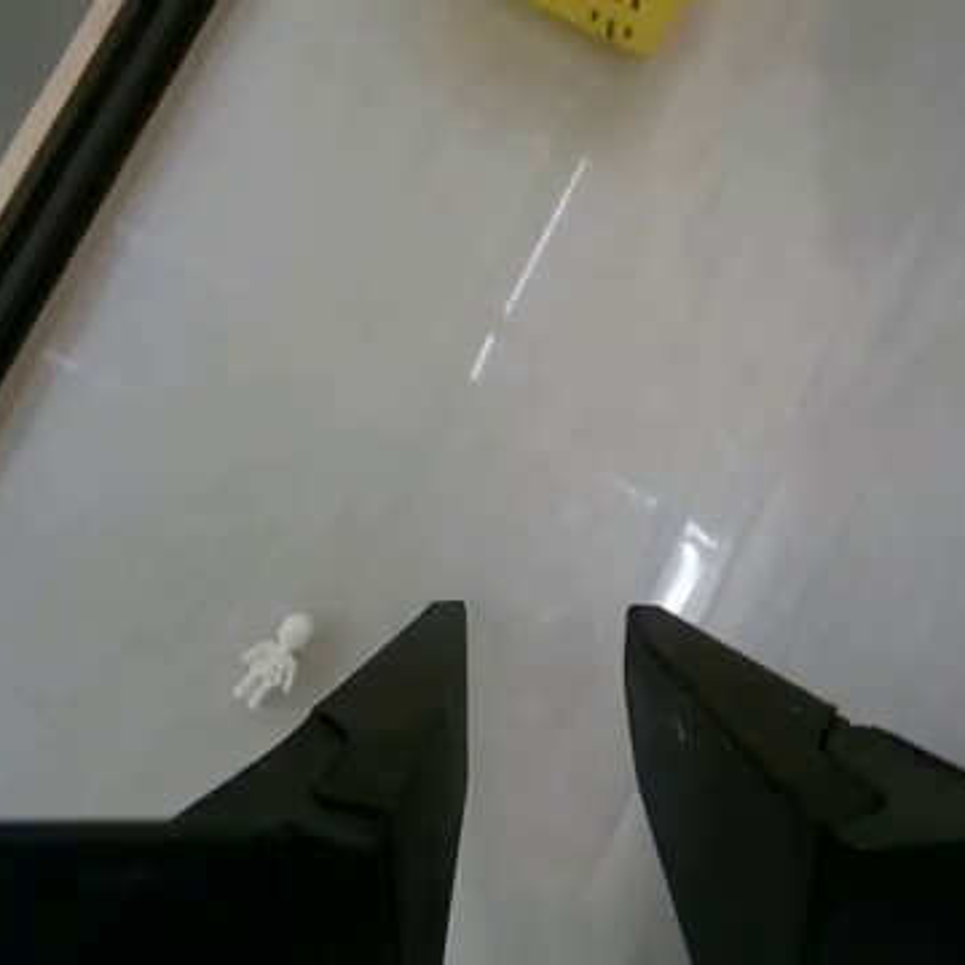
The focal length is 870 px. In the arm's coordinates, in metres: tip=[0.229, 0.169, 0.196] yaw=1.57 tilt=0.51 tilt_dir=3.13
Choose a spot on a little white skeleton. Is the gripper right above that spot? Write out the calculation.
Little white skeleton: pixel (269, 658)
Where the gripper would land: (501, 639)
Offset right in the picture ~ -0.081 m
Offset up in the picture ~ -0.006 m
Picture right, in the arm's axes = (cos(yaw), sin(yaw)) = (cos(1.57), sin(1.57)) = (0.001, 1.000)
Picture up, in the arm's axes = (-sin(yaw), cos(yaw)) = (-1.000, 0.001)
Move = offset right * picture right + offset up * picture up = -0.081 * (0.001, 1.000) + (-0.006) * (-1.000, 0.001) = (0.006, -0.081) m
Target = tip + move = (0.229, 0.169) + (0.006, -0.081) = (0.235, 0.088) m
Length of the move = sqrt(0.006**2 + (-0.081)**2) = 0.081 m
Lined up (within 0.02 m)? 0.081 >= 0.02, so no
